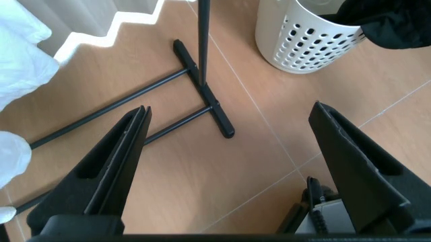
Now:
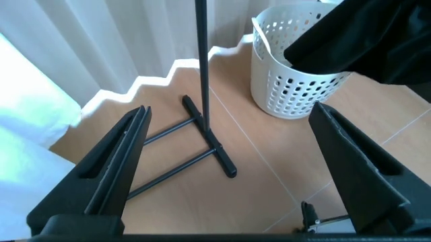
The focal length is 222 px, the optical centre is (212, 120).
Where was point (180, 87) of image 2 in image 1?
[169, 28]
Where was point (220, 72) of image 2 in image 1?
[220, 11]
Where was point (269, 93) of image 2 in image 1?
[279, 43]
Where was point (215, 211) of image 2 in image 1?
[210, 173]
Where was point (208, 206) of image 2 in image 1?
[203, 168]
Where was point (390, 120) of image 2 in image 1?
[406, 78]
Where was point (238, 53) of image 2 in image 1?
out of view
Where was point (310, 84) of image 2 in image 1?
[335, 37]
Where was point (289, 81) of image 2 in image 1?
[310, 31]
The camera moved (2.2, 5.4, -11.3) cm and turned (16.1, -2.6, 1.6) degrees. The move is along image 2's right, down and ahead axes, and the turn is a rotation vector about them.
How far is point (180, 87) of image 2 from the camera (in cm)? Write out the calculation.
In image 1: (169, 28)
Lens distortion: small
With the camera's turn undone = (169, 28) rotated by (-16.1, 2.6, -1.6) degrees = (181, 96)
Shift in y = 96 − 87 = 9 px, too small to triangulate
Depth ≈ 102.6 cm
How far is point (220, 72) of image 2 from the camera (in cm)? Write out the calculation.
In image 1: (220, 11)
Lens distortion: small
With the camera's turn undone = (220, 11) rotated by (-16.1, 2.6, -1.6) degrees = (227, 80)
Shift in y = 80 − 72 = 8 px, too small to triangulate
Depth ≈ 107.5 cm
